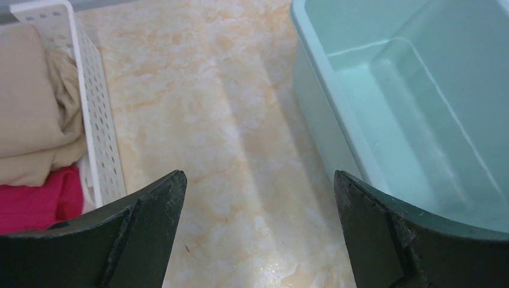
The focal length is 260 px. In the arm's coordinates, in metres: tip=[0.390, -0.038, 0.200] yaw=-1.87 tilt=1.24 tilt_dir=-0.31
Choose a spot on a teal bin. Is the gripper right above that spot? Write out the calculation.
Teal bin: pixel (401, 66)
Going straight down, the gripper lands at: (256, 213)
Error right in the image: about 0.213 m
Error up in the image: about 0.207 m
Image right, in the arm's axes = (cos(yaw), sin(yaw)) = (cos(-1.87), sin(-1.87)) = (-0.295, -0.956)
Image up, in the arm's axes = (-sin(yaw), cos(yaw)) = (0.956, -0.295)
Move = error right * image right + error up * image up = 0.213 * (-0.295, -0.956) + 0.207 * (0.956, -0.295) = (0.135, -0.265) m
Target = tip + move = (0.390, -0.038) + (0.135, -0.265) = (0.525, -0.303) m
Distance to move = sqrt(0.135^2 + (-0.265)^2) = 0.297 m
Lined up (within 0.02 m)? 0.297 >= 0.02, so no
